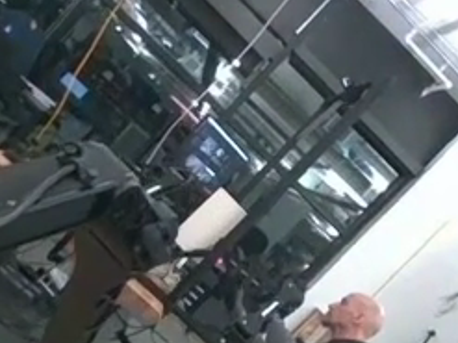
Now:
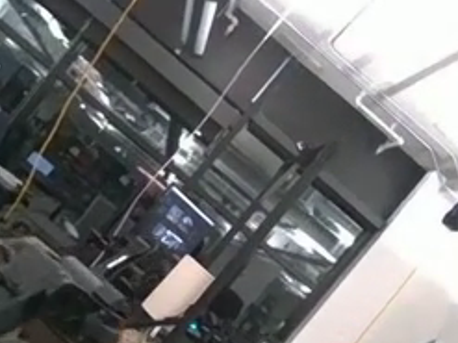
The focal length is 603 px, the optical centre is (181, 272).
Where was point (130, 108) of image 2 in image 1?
[168, 33]
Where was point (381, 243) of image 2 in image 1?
[415, 190]
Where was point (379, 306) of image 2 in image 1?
[407, 255]
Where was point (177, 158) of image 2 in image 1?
[212, 89]
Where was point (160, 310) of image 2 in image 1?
[189, 241]
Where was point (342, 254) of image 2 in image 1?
[374, 199]
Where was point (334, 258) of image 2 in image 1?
[365, 203]
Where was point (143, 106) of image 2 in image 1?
[181, 32]
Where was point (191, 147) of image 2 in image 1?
[228, 78]
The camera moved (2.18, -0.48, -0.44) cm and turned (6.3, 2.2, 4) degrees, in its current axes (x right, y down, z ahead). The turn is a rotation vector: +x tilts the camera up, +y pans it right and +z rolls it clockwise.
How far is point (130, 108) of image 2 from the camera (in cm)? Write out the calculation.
Same point in image 1: (168, 33)
Lens distortion: small
With the camera's turn undone = (168, 33) rotated by (-6.3, -2.2, -4) degrees = (132, 109)
Disparity in x = 132 - 130 = 2 px, too small to triangulate
Depth by eye ≈ 453.9 cm
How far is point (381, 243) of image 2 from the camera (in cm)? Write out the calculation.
Same point in image 1: (415, 190)
Lens distortion: small
With the camera's turn undone = (415, 190) rotated by (-6.3, -2.2, -4) degrees = (383, 243)
Disparity in x = 383 - 381 = 2 px, too small to triangulate
Depth by eye ≈ 473.9 cm
